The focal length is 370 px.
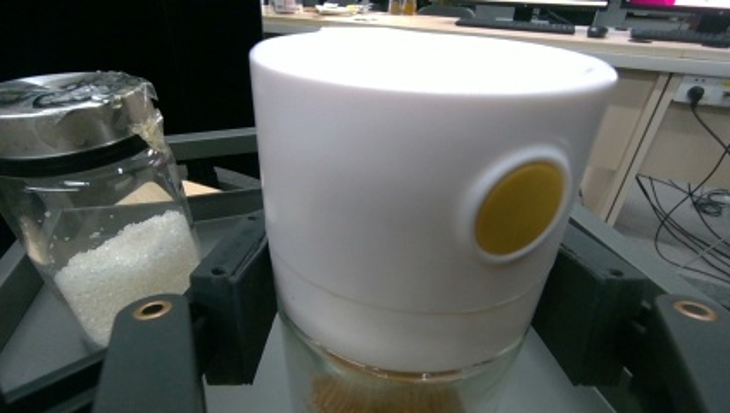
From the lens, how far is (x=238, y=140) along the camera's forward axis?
0.362 meters

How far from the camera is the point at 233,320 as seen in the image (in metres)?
0.071

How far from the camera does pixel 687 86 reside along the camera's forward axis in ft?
5.538

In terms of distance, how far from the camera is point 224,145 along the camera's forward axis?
0.362 meters

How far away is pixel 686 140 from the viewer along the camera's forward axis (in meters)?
1.775

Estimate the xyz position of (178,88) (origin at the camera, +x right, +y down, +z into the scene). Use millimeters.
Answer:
(-363, -234, 729)

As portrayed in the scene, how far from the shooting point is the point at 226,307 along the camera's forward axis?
7.0 cm

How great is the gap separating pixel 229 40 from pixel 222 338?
76.3 centimetres

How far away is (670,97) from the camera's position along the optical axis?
1.670 metres

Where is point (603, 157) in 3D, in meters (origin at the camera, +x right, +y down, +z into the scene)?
(1.219, -0.257, 1.886)

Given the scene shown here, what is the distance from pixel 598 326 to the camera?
70 mm
